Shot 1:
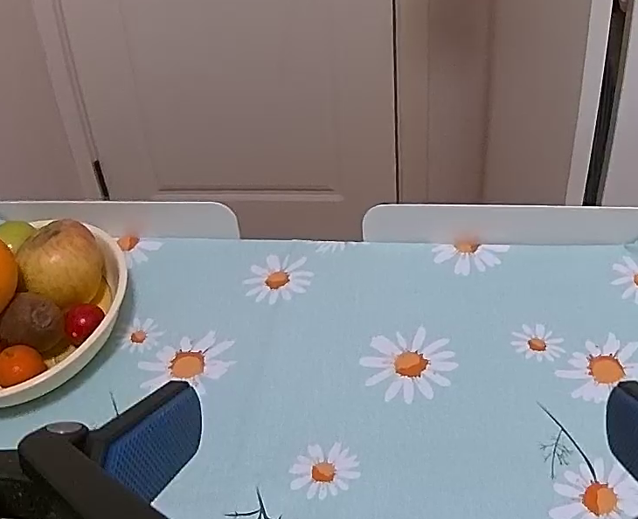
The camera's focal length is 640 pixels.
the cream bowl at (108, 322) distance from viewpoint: 0.44 metres
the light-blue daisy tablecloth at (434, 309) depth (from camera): 0.47 metres
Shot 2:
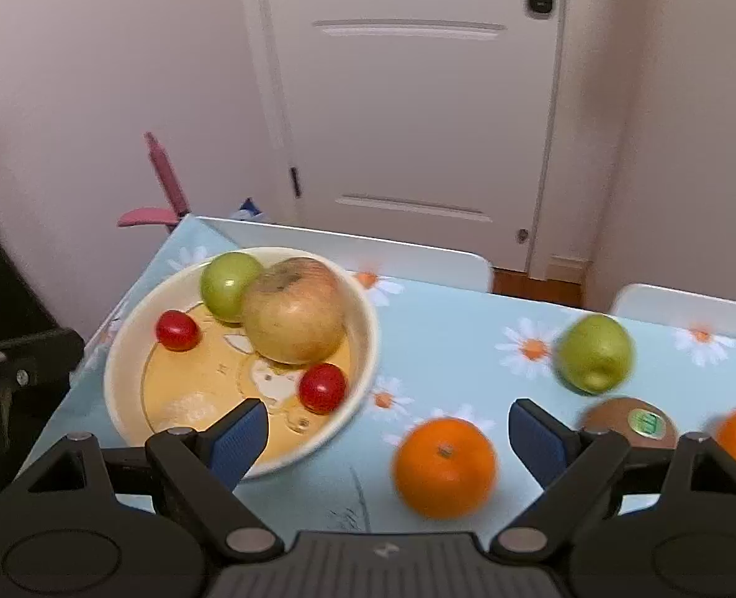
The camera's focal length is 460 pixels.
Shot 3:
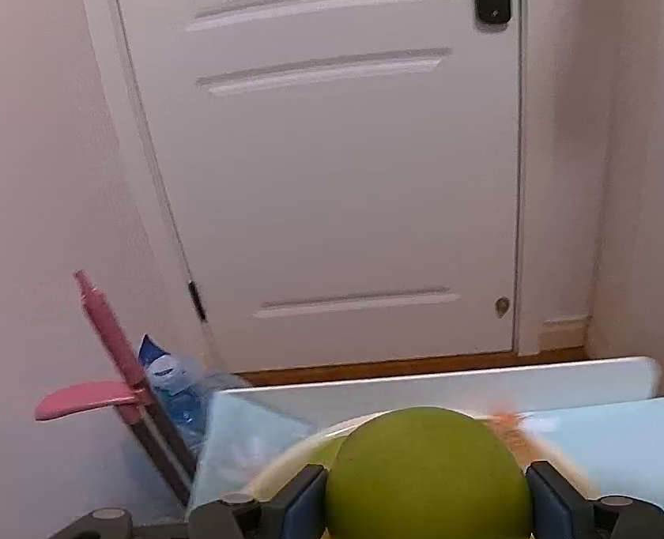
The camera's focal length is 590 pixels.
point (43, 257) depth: 0.90 metres
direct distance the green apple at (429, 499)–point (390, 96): 1.07 metres
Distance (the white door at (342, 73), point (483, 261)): 0.53 metres
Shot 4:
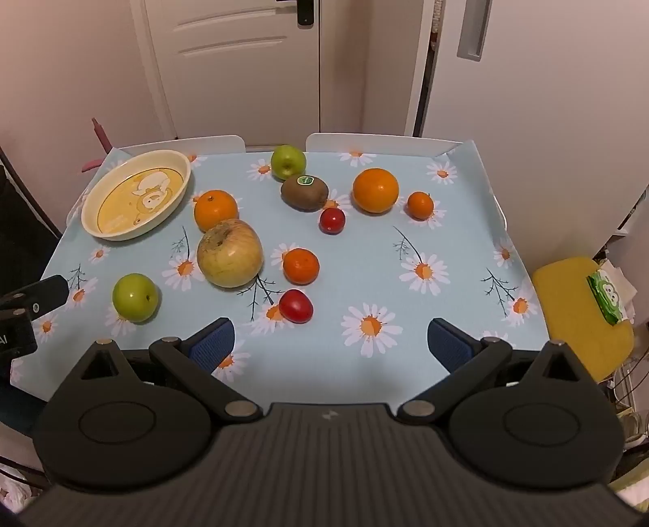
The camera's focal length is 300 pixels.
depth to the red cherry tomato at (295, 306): 0.29 metres
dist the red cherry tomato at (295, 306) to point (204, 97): 1.32 metres
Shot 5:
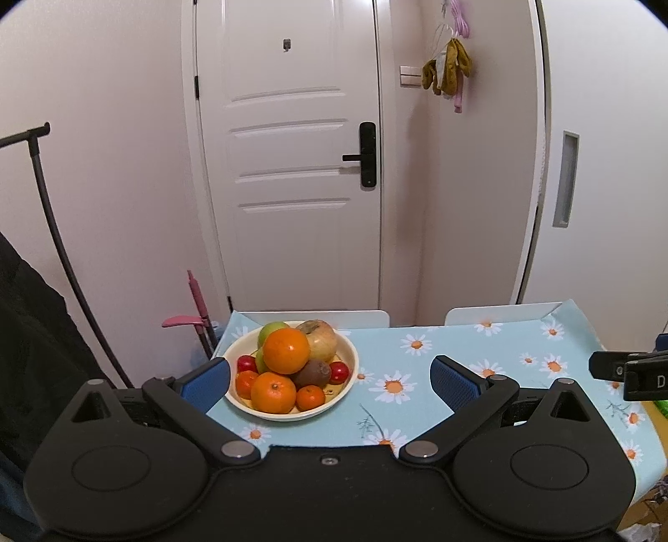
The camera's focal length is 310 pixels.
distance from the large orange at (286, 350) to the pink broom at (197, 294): 0.35 metres
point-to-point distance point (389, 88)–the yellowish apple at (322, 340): 1.10 metres
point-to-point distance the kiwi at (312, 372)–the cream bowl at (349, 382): 0.05 metres
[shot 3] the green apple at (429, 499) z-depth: 0.11 metres
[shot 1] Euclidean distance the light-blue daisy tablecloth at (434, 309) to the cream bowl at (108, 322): 0.23 metres
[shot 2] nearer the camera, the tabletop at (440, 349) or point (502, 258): the tabletop at (440, 349)
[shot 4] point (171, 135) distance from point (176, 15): 0.65 metres
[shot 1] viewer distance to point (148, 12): 1.33 metres
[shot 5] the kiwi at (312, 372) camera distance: 0.39 metres
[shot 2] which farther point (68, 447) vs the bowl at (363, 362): the bowl at (363, 362)
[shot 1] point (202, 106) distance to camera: 1.46 metres
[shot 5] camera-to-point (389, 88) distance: 1.05 metres
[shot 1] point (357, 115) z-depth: 1.42 metres
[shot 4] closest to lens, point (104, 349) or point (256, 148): point (104, 349)
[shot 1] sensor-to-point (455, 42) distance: 1.27 metres
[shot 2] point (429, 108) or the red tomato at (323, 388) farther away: point (429, 108)
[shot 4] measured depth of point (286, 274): 0.32 metres
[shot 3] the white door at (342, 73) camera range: 1.10 metres
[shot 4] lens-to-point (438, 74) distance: 0.43 metres
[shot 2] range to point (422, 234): 1.46 metres
